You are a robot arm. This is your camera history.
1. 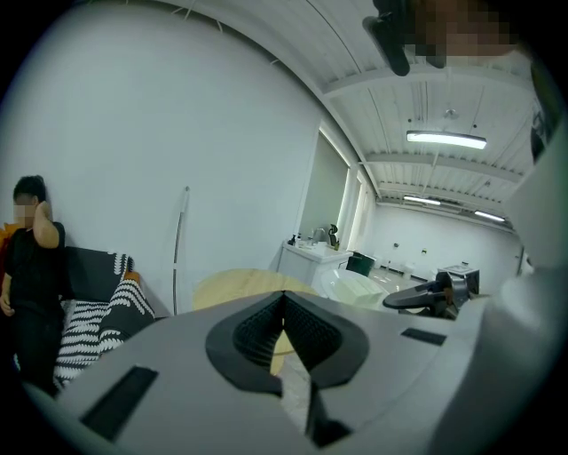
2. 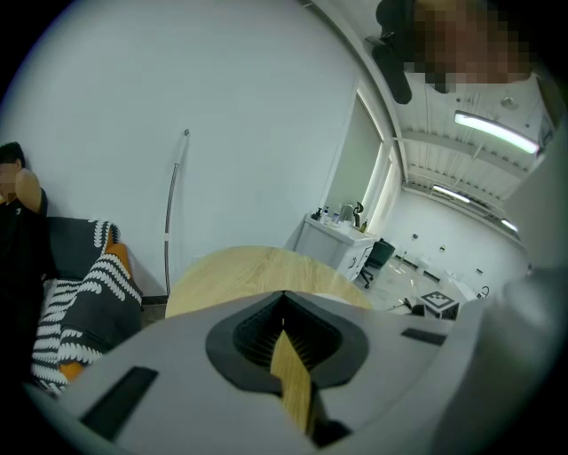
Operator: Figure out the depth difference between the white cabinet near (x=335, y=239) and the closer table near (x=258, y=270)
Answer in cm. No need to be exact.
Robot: 58 cm
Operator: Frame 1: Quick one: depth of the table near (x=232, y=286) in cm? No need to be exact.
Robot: 57 cm
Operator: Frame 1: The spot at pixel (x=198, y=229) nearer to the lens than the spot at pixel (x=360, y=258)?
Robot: yes
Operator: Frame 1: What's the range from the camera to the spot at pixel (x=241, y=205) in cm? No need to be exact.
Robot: 106 cm
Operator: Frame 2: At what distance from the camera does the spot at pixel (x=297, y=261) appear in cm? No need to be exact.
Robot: 55 cm
